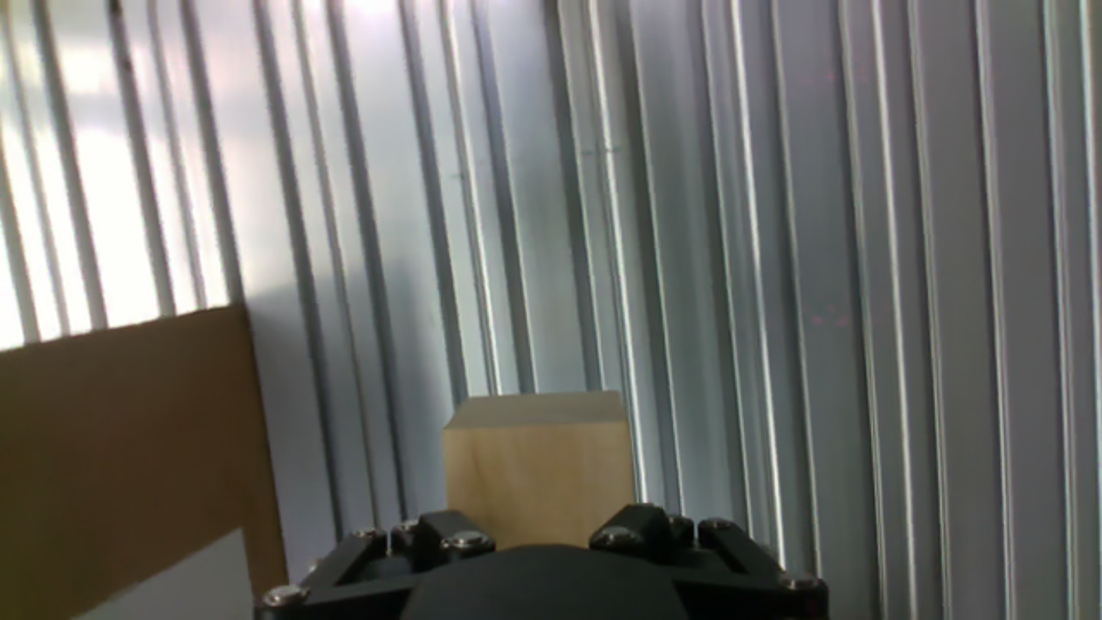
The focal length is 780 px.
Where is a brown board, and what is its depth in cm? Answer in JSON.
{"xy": [123, 465], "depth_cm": 37.2}
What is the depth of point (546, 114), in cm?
44.4
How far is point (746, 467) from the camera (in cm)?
47.2
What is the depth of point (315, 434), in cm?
46.3
